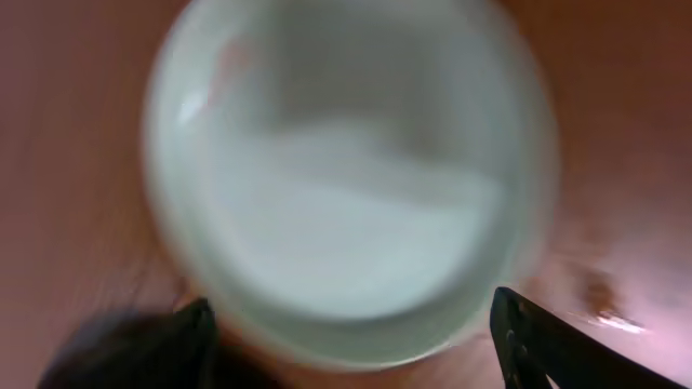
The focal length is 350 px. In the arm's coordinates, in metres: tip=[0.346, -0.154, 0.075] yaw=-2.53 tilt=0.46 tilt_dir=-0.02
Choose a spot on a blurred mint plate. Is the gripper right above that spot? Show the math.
Blurred mint plate: at (346, 172)
Where the gripper would land: (407, 238)
Offset right in the image ≈ -0.030 m
Offset up in the image ≈ 0.032 m
Image right, in the arm's axes = (cos(yaw), sin(yaw)) = (cos(-2.53), sin(-2.53)) = (-0.819, -0.574)
Image up, in the arm's axes = (-sin(yaw), cos(yaw)) = (0.574, -0.819)
Move = offset right × image right + offset up × image up = -0.030 × (-0.819, -0.574) + 0.032 × (0.574, -0.819) = (0.043, -0.009) m
Target = tip + move = (0.346, -0.154) + (0.043, -0.009) = (0.389, -0.163) m
Length of the move = √(0.043² + (-0.009)²) = 0.044 m
Lined up (within 0.02 m)? 0.044 ≥ 0.02, so no
